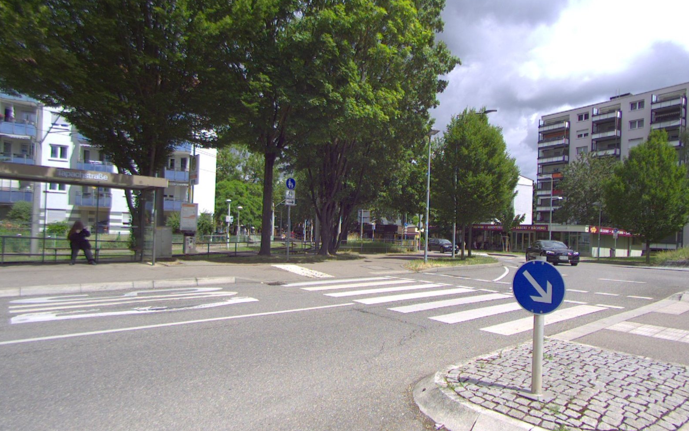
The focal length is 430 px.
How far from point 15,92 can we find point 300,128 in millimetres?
8785

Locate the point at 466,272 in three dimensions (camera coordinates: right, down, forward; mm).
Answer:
(4248, 1896, 14929)

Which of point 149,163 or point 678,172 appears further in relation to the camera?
point 678,172

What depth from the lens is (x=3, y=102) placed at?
36.0 m

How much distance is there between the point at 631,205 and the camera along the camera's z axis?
1387 inches

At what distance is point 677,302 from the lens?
28.4 feet

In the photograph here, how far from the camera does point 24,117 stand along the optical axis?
3529 centimetres

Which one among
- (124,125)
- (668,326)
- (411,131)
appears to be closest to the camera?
(668,326)

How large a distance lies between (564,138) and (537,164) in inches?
252

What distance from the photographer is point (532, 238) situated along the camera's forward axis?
55.7m

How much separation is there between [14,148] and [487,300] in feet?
140

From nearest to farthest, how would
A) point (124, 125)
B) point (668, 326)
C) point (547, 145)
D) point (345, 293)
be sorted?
point (668, 326), point (345, 293), point (124, 125), point (547, 145)

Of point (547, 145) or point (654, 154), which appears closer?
point (654, 154)

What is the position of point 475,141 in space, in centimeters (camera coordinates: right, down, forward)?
(622, -334, 2046)

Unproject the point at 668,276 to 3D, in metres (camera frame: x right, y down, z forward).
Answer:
(10.96, 1.98, 14.54)

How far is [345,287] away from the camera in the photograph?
10340 mm

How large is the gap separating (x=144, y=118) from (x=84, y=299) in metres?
6.57

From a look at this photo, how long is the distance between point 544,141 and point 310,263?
241ft

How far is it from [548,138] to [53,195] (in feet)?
241

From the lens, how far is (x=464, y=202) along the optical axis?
2126cm

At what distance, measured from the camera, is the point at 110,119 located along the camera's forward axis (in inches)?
479

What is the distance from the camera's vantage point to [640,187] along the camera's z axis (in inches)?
1359
